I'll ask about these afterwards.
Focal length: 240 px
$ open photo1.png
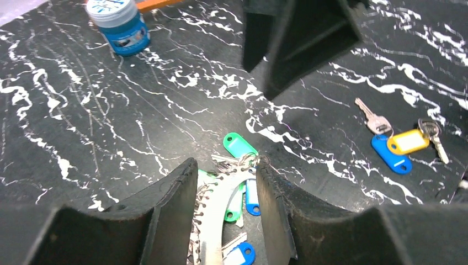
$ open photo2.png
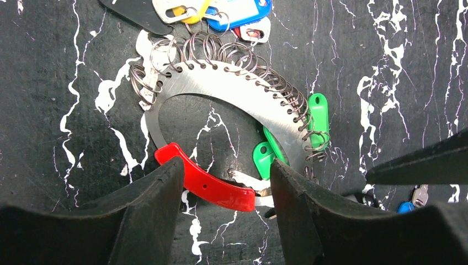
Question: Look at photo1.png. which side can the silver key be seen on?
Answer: right

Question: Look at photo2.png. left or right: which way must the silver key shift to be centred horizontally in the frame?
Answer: left

